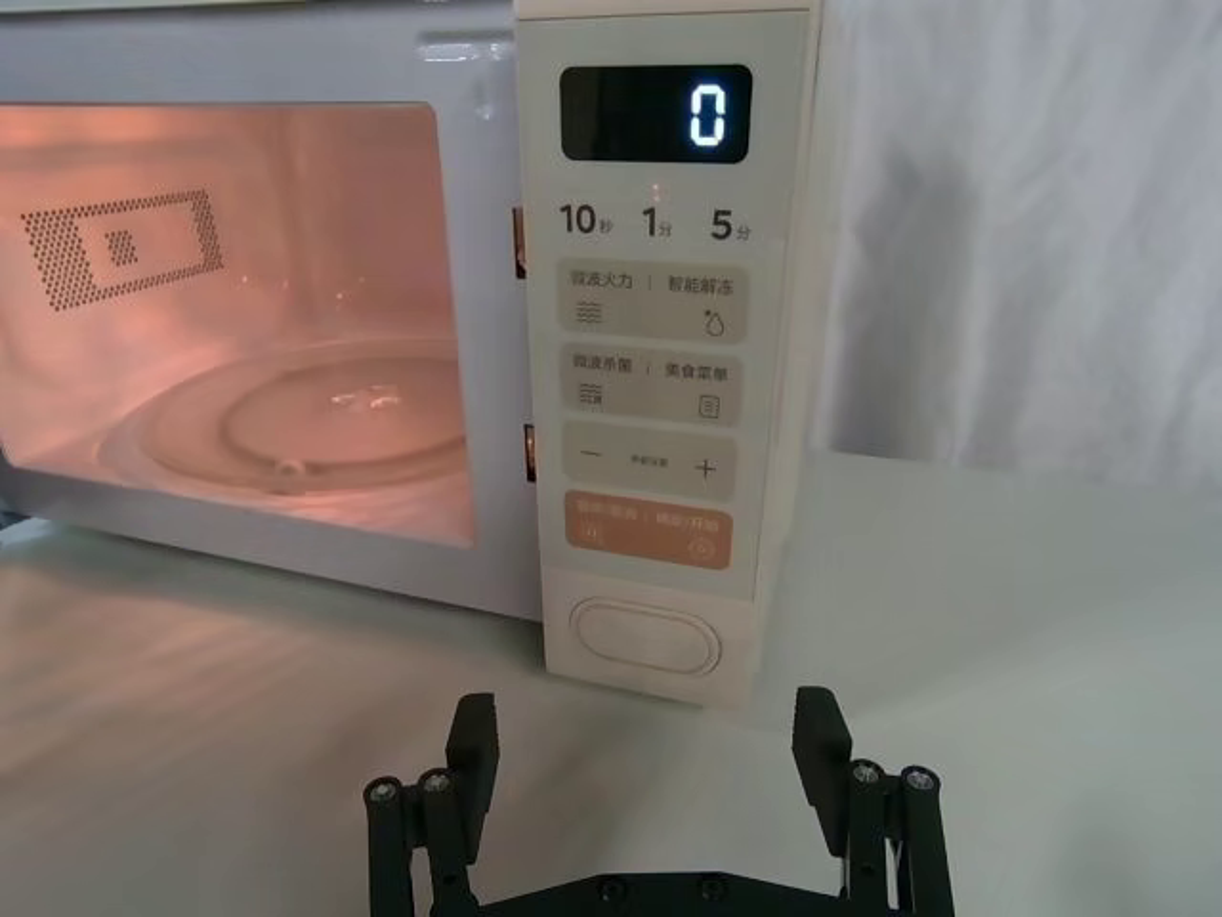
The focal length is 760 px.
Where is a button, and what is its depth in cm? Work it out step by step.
Position in the image: (621, 631)
Endpoints: (572, 623), (719, 649)
Size in pixels = sqrt((719 - 572)^2 + (649 - 623)^2) = 149 px
Physical size: about 5.5 cm
Depth = focal length * physical size / size in pixels = 760 * 5.5 / 149 = 28.1 cm
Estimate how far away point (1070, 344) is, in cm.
52.4
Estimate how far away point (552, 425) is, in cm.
25.0
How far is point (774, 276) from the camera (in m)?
0.209
